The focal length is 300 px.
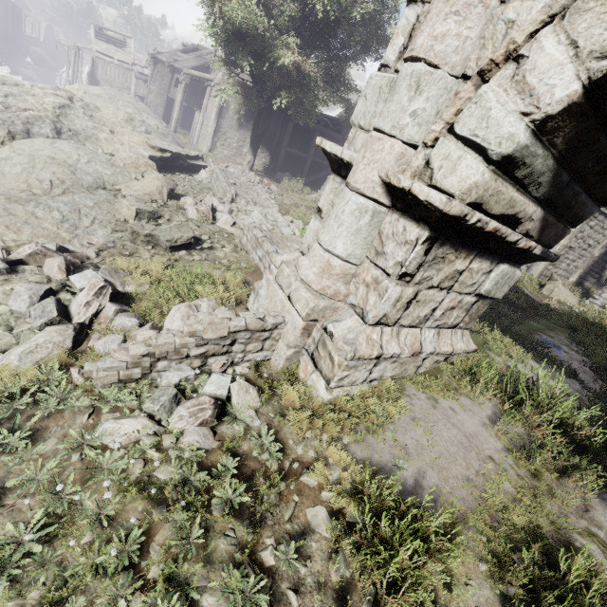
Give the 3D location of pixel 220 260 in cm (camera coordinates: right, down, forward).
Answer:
(-179, -93, 654)

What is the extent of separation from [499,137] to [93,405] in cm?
456

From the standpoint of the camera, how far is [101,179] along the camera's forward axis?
8844 millimetres

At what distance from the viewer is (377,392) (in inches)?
159

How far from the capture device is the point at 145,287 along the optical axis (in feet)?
16.3

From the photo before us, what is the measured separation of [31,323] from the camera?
4.08 metres

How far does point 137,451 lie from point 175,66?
4044 cm

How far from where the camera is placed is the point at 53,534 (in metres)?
2.23

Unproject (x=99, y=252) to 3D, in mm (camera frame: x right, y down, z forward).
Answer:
(-4020, -998, 5969)

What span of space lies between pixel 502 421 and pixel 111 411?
456 cm

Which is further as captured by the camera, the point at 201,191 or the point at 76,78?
the point at 76,78

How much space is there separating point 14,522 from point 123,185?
8749 mm

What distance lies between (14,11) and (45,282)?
95324 mm

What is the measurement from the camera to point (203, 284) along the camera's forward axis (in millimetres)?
5184

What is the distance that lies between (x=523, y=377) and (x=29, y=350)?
617 cm

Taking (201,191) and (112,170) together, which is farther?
(201,191)

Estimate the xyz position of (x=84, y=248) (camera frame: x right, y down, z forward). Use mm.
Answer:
(-4192, -1046, 5820)

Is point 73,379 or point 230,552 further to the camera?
point 73,379

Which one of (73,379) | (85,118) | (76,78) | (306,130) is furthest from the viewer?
(76,78)

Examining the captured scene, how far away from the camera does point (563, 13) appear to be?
2.18m

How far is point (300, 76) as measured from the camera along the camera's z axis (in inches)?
589

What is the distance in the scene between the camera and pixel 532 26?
7.54ft

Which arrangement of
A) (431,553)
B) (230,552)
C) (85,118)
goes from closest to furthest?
(230,552) < (431,553) < (85,118)
